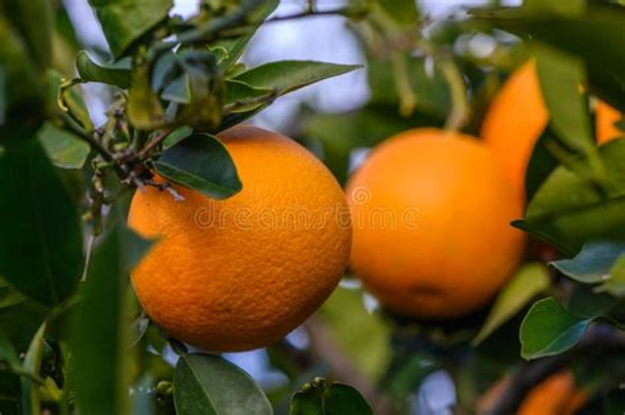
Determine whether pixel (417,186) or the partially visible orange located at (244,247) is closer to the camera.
the partially visible orange located at (244,247)
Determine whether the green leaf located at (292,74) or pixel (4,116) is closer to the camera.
pixel (4,116)
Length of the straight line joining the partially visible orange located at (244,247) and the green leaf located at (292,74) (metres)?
0.072 m
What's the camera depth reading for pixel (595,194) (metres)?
0.638 m
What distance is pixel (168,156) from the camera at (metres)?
0.564 m
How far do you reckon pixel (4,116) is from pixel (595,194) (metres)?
0.249 m
